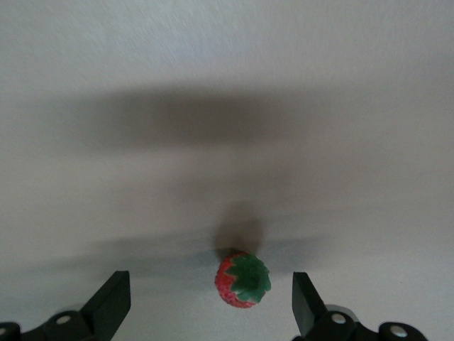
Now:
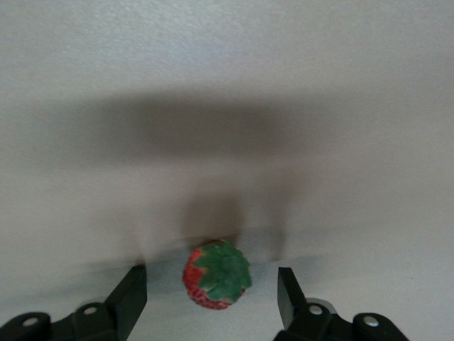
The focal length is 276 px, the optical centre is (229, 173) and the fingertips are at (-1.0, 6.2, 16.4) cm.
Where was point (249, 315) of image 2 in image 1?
[263, 310]
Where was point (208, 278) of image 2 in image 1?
[238, 284]
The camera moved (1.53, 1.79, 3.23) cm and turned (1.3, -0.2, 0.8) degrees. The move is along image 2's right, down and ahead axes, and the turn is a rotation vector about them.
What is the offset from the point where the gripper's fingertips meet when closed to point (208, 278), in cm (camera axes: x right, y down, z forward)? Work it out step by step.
In image 1: (238, 284)
Lens distortion: small
With the camera's turn undone = (238, 284) rotated by (-1.3, 0.2, -0.8) degrees = (241, 291)
Parallax in x = 241 − 208 = 33 px
Pixels from centre = 241 − 229 = 12 px
Depth = (focal length × move right − pixels from centre × move ahead) ÷ parallax = (276 × 1.53 − 12 × 3.23) ÷ 33 = (422.28 − 38.76) ÷ 33 = 383.52 ÷ 33 = 11.6 cm
Right of the camera = (x − centre x) × depth ÷ focal length = (208 − 229) × 11.6 ÷ 276 = -0.9 cm
Down from the camera = (y − centre y) × depth ÷ focal length = (278 − 173) × 11.6 ÷ 276 = 4.4 cm
Offset = (right, down, depth) − fingertips = (-0.9, 4.4, 11.6) − (-1.0, 6.2, 16.4) = (0.1, -1.8, -4.8) cm
Between the fingers? no
